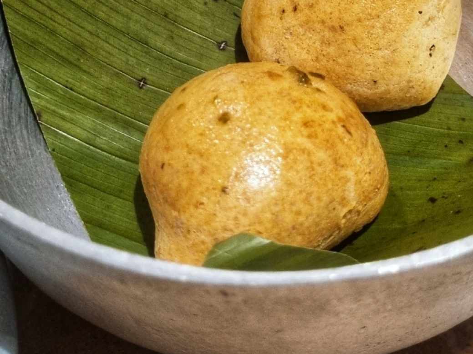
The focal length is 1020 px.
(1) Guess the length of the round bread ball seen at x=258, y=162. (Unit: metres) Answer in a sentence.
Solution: It measures roughly 0.060 meters.
